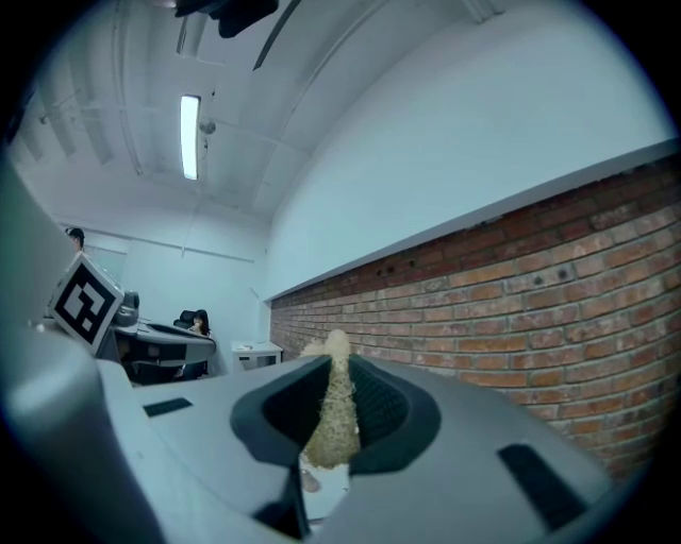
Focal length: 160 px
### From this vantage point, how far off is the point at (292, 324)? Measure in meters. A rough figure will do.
About 1.7 m.

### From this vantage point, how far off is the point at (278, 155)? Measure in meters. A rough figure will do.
About 1.7 m.

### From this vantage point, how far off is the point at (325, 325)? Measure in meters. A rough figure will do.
About 1.2 m.

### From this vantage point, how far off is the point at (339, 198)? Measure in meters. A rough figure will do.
About 1.0 m.

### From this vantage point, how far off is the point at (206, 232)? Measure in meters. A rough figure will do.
About 2.2 m.

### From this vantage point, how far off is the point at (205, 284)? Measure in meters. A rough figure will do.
About 2.1 m.

